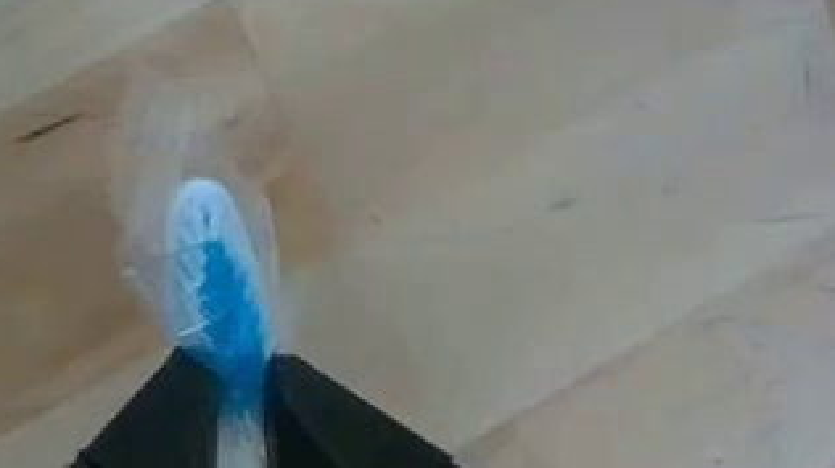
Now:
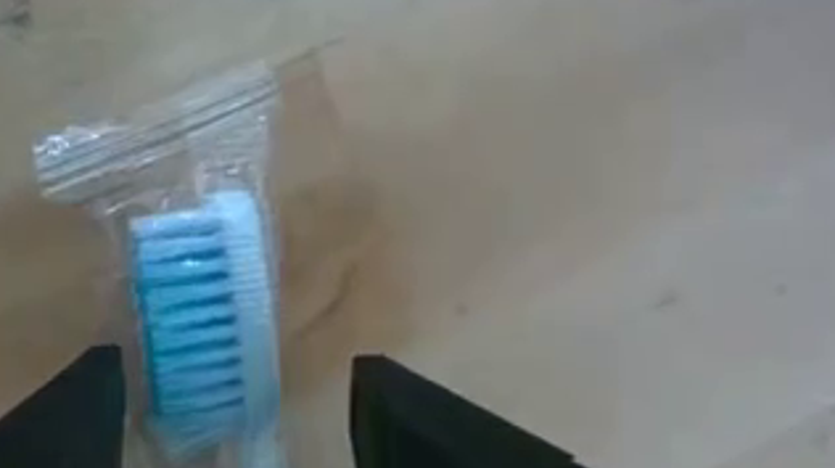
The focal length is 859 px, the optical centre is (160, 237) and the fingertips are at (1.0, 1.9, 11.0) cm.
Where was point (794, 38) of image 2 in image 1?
out of view
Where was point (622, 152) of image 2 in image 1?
[508, 72]
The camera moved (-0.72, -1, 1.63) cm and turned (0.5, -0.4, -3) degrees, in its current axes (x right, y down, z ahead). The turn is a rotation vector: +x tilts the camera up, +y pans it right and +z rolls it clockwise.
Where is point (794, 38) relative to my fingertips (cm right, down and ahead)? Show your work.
Match in image 1: out of view, so can't triangulate
Depth by eye ≈ 12.1 cm
Right of the camera ≈ 9.1 cm
Down from the camera ≈ -2.8 cm
Offset = (right, down, depth) - fingertips = (9.1, -2.8, 12.1) - (1.0, 1.9, 11.0) = (8.1, -4.7, 1.1) cm
If I closed now, would that point be between the fingertips? no
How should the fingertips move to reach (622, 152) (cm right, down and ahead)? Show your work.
Match in image 1: (508, 72)
Lens distortion: small
With the camera's turn undone = (508, 72) rotated by (-0.5, 0.4, 3) degrees = (522, 98)
Disparity in x = 522 - 622 = -100 px
Pixels from centre = 522 - 160 = 362 px
Depth = (focal length * move right - pixels from centre * move ahead) / disparity = (859 * (-0.72) - 362 * 1.63) / (-100) = (-618.48 - 590.06) / (-100) = -1208.54 / (-100) = 12.1 cm
Right of the camera = (x - centre x) * depth / focal length = (622 - 160) * 12.1 / 859 = 6.5 cm
Down from the camera = (y - centre y) * depth / focal length = (152 - 237) * 12.1 / 859 = -1.2 cm
Offset = (right, down, depth) - fingertips = (6.5, -1.2, 12.1) - (1.0, 1.9, 11.0) = (5.5, -3.1, 1.1) cm
If I closed now, would that point be between the fingertips? no
